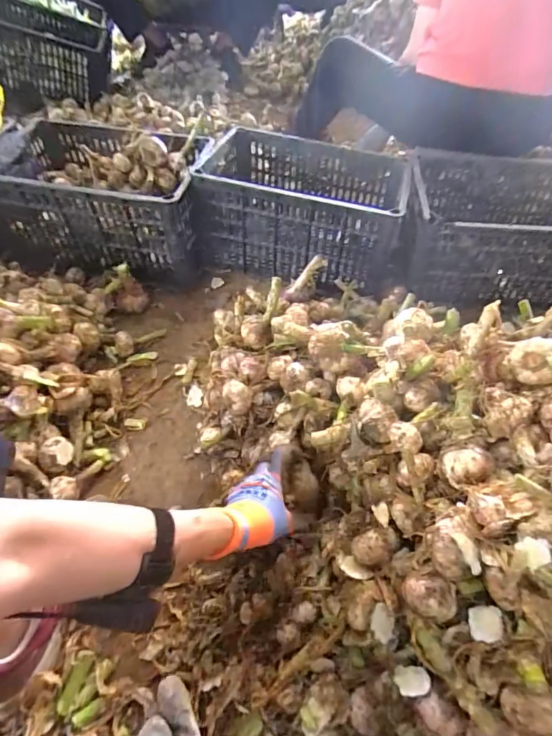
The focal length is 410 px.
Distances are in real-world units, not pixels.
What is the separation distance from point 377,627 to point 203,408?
469mm

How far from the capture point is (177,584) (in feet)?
1.918

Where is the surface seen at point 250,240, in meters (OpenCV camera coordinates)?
(-0.052, -0.287, 0.952)

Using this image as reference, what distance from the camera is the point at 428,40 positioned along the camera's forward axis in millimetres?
998

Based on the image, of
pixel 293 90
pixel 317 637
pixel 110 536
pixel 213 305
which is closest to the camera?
pixel 110 536

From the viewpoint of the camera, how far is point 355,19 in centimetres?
182.5

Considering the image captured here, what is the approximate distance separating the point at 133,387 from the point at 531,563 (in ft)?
2.285

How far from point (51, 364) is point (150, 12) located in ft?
5.809

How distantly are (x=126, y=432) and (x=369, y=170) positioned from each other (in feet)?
2.700

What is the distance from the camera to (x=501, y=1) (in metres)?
0.923

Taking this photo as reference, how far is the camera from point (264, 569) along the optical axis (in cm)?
58.9

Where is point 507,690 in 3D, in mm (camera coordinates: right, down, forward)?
(220, 305, 366)

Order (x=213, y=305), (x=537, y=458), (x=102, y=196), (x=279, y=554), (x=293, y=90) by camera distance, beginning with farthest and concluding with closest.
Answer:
(x=293, y=90), (x=213, y=305), (x=102, y=196), (x=279, y=554), (x=537, y=458)

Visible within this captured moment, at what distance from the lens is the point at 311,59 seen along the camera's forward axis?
1.820 meters

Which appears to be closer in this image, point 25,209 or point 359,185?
point 25,209

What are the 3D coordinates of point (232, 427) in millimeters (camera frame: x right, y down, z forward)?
(-70, 103, 714)

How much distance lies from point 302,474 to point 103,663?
33.2 centimetres

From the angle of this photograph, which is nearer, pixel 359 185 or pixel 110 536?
pixel 110 536

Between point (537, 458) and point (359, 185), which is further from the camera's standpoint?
point (359, 185)

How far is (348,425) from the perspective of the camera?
527 mm

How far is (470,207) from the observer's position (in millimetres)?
1085

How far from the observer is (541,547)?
1.147 feet

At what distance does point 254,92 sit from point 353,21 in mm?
535
